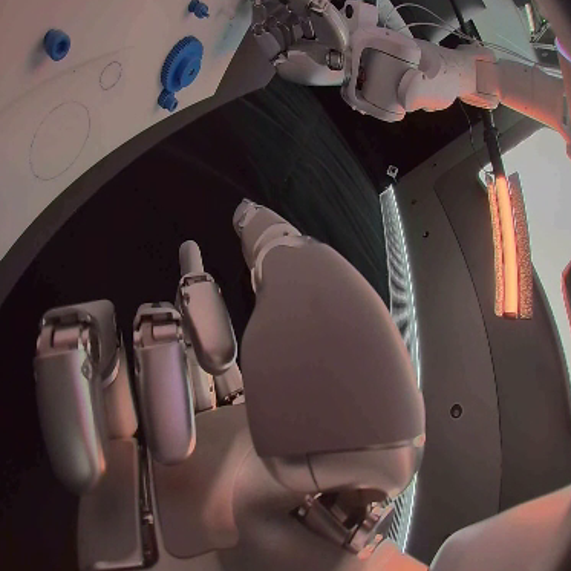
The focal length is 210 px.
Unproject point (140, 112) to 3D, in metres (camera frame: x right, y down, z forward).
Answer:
(-0.163, -0.166, 0.169)

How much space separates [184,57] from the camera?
15.4 centimetres

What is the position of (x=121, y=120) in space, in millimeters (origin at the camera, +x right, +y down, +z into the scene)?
(-170, -146, 148)

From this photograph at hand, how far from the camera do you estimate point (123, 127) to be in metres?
0.158

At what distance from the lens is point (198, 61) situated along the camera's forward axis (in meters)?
0.171

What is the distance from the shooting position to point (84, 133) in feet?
0.360

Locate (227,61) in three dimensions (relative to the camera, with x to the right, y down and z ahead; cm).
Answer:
(-8.5, -30.6, 26.3)

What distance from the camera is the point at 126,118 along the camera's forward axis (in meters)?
0.153

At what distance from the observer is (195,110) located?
33.7cm

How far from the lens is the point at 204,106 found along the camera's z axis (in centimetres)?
35.9

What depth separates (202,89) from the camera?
27.0 centimetres

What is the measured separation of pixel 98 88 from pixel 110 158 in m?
0.129

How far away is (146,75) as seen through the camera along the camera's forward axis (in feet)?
0.446

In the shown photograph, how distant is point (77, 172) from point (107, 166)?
0.082 meters
